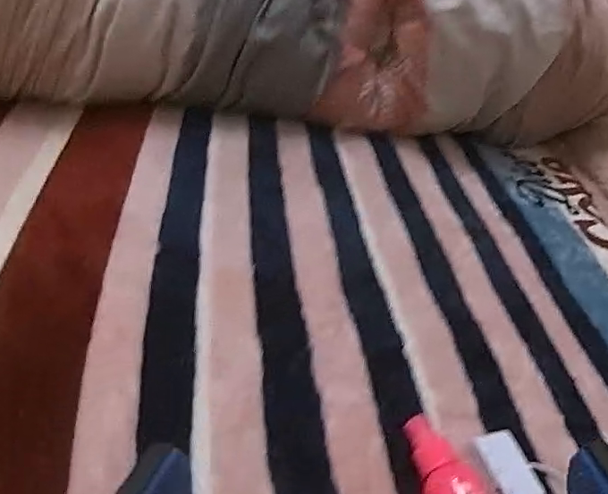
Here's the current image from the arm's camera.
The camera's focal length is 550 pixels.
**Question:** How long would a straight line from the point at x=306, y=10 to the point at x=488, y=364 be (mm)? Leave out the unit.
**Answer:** 379

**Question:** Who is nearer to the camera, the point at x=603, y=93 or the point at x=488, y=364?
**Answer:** point at x=488, y=364

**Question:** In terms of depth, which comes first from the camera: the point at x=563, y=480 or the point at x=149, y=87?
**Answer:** point at x=563, y=480

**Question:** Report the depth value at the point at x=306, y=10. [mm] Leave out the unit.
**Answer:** 517

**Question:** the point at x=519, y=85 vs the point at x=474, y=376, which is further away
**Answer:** point at x=519, y=85

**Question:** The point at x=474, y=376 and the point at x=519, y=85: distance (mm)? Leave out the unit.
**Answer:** 392

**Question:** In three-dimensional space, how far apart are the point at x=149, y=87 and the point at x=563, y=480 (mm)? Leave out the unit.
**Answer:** 501

